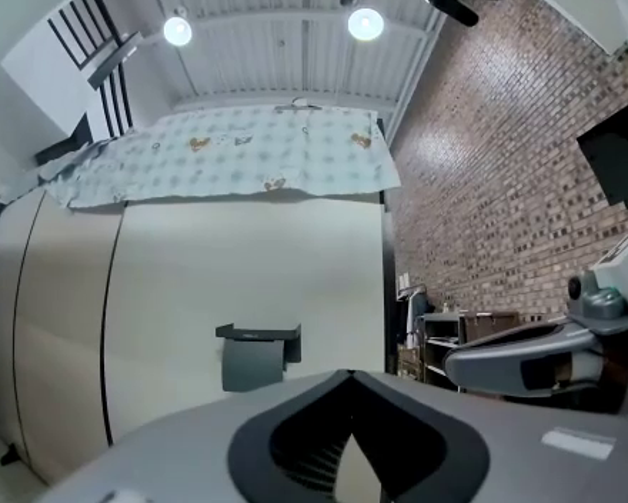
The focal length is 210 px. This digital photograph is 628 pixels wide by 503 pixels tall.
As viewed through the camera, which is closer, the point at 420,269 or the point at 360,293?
the point at 360,293

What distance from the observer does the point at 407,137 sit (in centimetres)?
375.0

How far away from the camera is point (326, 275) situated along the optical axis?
1.828 feet

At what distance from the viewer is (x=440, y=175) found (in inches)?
103.42

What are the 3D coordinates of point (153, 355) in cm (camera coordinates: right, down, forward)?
(-47.5, 28.9, 52.3)

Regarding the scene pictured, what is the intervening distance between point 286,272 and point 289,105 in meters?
0.647

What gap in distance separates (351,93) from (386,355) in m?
5.539

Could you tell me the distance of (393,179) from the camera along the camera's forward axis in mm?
574

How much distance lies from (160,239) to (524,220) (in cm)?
229.4

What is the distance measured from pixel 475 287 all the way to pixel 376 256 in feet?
6.540

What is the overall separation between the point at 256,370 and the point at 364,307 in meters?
0.296

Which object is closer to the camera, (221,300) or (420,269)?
(221,300)

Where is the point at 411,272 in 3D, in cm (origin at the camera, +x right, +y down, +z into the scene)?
(166.4, 34.8, 340.7)

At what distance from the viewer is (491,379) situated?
0.087 meters

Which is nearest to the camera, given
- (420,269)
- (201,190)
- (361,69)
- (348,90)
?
(201,190)

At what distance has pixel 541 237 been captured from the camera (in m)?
1.092

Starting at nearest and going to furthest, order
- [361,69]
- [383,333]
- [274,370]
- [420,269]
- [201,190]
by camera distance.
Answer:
[274,370]
[383,333]
[201,190]
[420,269]
[361,69]

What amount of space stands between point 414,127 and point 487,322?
3.692 metres

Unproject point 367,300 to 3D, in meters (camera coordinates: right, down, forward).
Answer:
(0.136, 0.127, 0.531)

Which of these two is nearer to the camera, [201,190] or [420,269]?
[201,190]

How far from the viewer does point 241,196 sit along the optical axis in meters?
0.644

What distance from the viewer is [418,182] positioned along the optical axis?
3.285 m

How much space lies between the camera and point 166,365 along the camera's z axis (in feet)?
1.683
